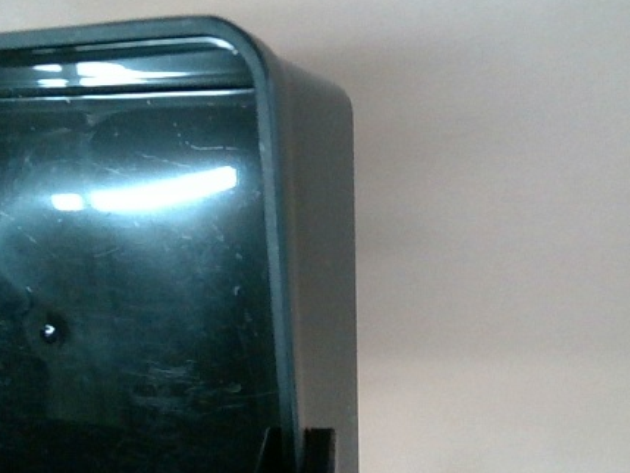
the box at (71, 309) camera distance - 28.3 cm
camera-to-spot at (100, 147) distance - 24.5 cm
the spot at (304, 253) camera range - 14.2 cm
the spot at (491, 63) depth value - 36.7 cm
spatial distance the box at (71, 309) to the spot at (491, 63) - 29.0 cm
